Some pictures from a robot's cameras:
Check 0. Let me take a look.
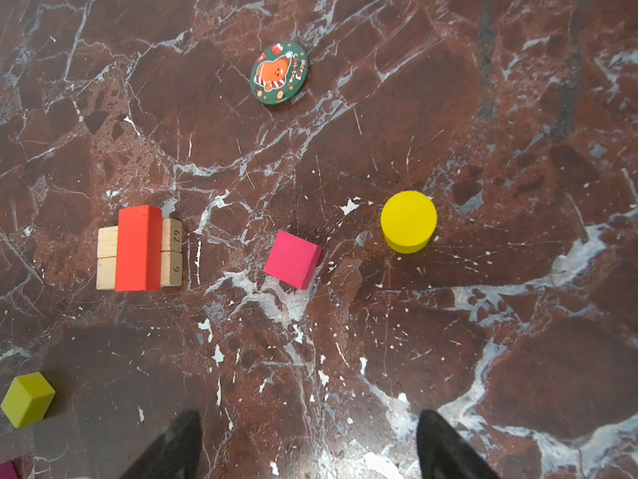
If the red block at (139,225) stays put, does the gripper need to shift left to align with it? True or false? True.
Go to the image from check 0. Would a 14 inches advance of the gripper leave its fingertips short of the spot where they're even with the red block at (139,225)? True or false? False.
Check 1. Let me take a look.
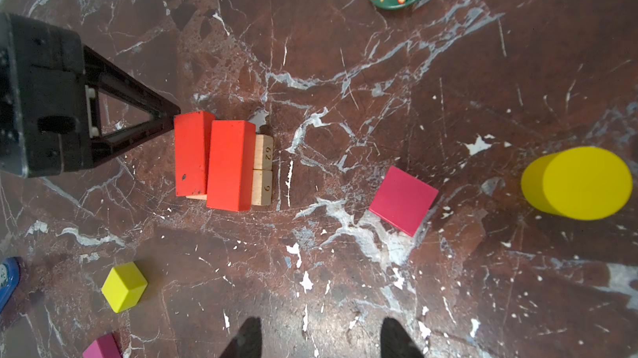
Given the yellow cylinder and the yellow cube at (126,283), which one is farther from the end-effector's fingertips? The yellow cube.
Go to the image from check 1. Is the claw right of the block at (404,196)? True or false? False.
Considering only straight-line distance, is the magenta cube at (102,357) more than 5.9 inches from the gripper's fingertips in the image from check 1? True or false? True.
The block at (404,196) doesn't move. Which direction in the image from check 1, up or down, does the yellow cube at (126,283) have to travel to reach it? Up.
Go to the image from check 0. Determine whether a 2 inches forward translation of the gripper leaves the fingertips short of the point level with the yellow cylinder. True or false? True.
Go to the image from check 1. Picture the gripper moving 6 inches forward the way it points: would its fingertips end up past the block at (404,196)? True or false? True.
